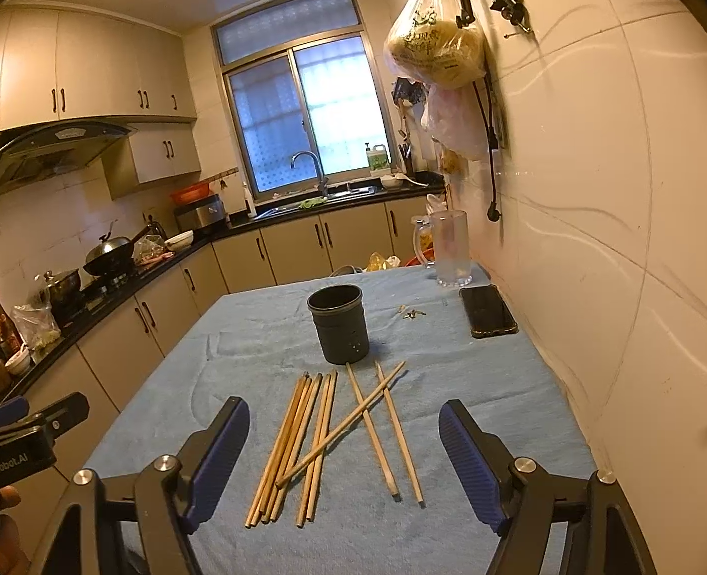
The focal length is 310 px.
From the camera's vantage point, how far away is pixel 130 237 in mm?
1629

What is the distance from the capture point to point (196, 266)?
1.585 m

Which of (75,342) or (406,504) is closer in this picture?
(406,504)

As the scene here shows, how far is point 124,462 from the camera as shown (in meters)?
0.298

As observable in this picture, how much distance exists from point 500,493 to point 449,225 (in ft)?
1.843

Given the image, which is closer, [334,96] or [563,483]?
[563,483]

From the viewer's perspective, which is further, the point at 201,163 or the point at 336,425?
the point at 201,163

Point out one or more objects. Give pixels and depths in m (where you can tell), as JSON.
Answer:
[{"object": "dark round holder cup", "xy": [338, 323], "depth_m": 0.427}, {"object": "blue tablecloth", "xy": [461, 380], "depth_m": 0.372}, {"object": "black phone", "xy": [486, 311], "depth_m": 0.494}, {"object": "clear glass mug", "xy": [450, 248]}]

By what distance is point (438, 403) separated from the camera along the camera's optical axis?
0.344m

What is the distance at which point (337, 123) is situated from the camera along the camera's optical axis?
80.29 inches

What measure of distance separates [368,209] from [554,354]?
125.9 centimetres

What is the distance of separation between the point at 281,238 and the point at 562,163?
5.015ft

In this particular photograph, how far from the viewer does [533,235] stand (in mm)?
585

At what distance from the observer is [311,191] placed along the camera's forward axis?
6.913 feet

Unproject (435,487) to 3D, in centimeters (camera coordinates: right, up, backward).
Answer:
(8.0, -18.6, -23.9)

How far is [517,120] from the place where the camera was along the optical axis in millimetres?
514

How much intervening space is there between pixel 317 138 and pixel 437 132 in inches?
62.24

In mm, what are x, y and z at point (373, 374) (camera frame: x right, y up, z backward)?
(29, -121, -418)
